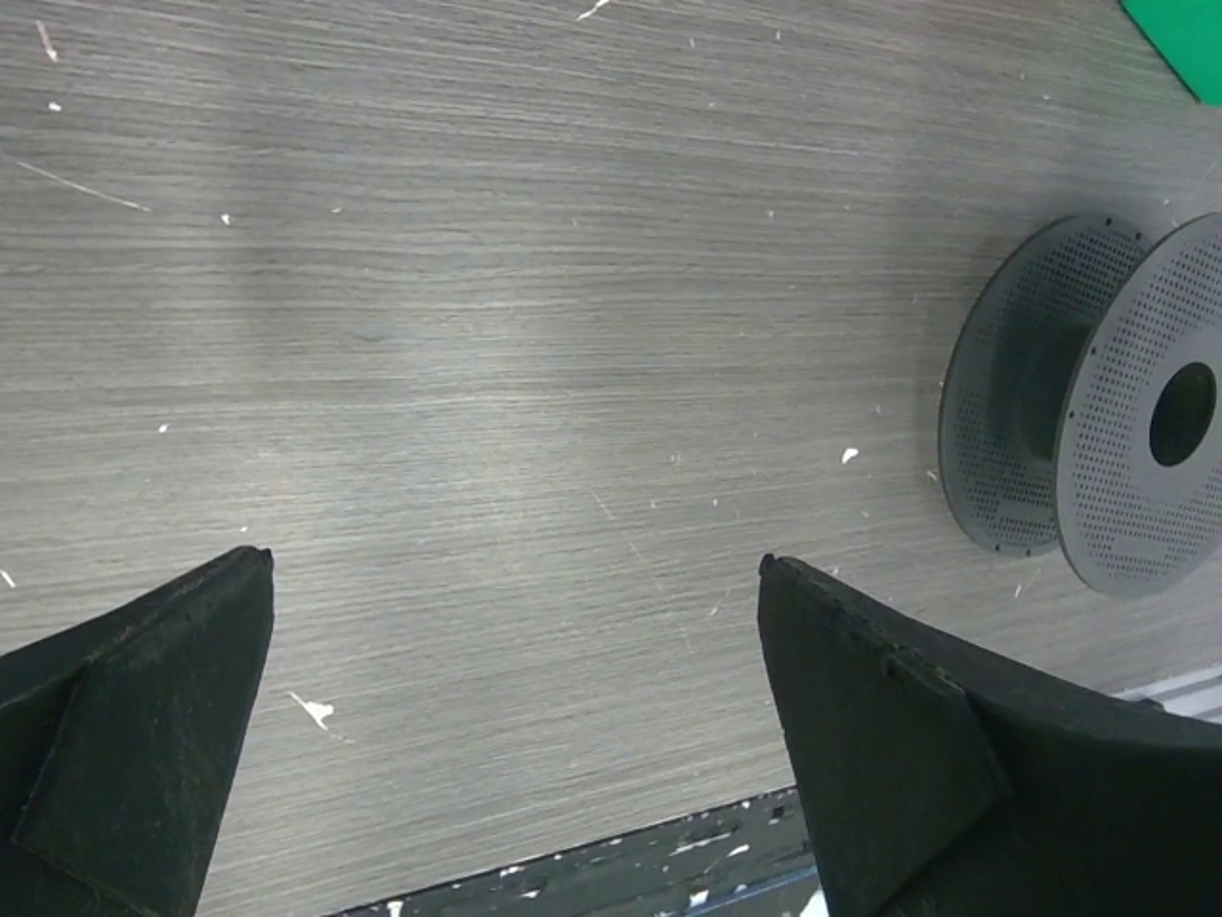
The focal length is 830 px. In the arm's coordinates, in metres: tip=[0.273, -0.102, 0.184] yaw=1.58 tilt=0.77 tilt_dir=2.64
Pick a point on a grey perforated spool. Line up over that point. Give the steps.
Grey perforated spool: pixel (1203, 316)
Where the gripper would land: (319, 418)
Gap right in the picture: about 0.414 m
Gap up in the picture: about 0.034 m
Picture right, in the arm's axes = (cos(yaw), sin(yaw)) = (cos(1.58), sin(1.58)) = (-0.009, 1.000)
Picture up, in the arm's axes = (-sin(yaw), cos(yaw)) = (-1.000, -0.009)
Move = gap right * picture right + gap up * picture up = 0.414 * (-0.009, 1.000) + 0.034 * (-1.000, -0.009) = (-0.038, 0.414) m
New position = tip + move = (0.273, -0.102) + (-0.038, 0.414) = (0.235, 0.312) m
Length of the move = sqrt((-0.038)^2 + 0.414^2) = 0.416 m
Already lined up (within 0.02 m)? 0.416 >= 0.02, so no
